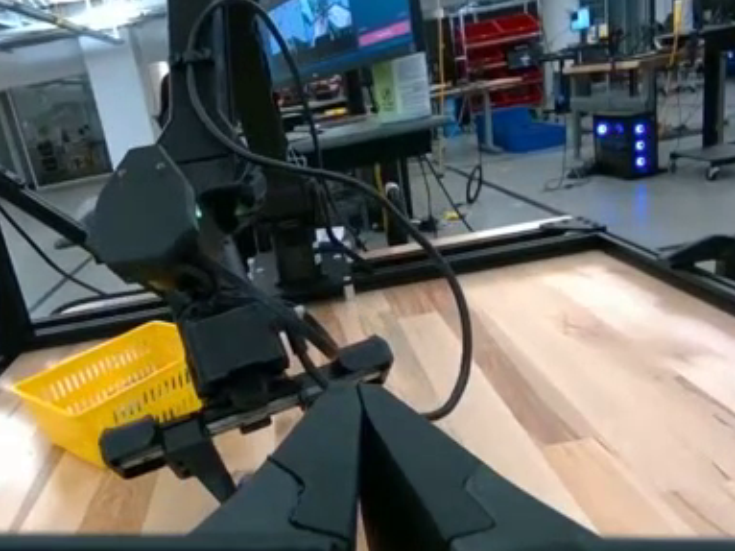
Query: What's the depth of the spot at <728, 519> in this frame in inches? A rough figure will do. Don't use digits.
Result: thirteen inches
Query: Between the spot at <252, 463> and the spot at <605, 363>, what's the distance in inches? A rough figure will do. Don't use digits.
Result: eleven inches
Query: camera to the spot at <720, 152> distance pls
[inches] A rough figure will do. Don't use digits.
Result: one hundred eighty-eight inches
